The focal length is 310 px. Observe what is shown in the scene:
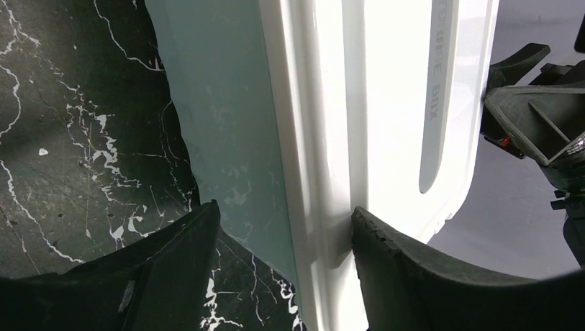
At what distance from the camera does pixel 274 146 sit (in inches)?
5.13

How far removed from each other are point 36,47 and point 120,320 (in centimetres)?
17.4

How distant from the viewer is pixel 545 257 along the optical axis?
580mm

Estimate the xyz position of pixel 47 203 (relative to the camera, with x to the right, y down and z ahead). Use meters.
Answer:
(-0.148, 0.023, 0.184)

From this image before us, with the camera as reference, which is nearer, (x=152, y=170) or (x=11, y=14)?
(x=11, y=14)

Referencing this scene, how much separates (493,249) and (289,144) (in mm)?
693

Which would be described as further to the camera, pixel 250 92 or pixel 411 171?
pixel 411 171

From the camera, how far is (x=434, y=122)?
193 millimetres

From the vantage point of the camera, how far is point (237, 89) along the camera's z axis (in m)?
0.143

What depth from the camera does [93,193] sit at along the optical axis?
0.663 ft

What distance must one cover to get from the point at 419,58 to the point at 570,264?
631 mm

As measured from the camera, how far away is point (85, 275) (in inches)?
2.40

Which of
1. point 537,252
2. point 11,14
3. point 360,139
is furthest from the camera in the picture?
point 537,252

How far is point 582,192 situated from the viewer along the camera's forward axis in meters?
0.304

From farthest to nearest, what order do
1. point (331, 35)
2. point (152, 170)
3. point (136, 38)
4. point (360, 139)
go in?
point (152, 170)
point (136, 38)
point (360, 139)
point (331, 35)

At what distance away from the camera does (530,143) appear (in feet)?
0.821

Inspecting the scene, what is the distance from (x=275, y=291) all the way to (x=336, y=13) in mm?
349

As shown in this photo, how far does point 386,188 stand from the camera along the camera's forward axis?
0.522 ft

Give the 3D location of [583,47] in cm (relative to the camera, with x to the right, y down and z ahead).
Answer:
(28.2, -11.5, 30.4)

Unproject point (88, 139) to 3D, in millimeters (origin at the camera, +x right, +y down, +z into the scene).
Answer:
(-129, -17, 193)

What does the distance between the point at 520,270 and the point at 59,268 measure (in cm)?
75.8

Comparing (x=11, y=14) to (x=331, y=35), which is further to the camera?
(x=11, y=14)
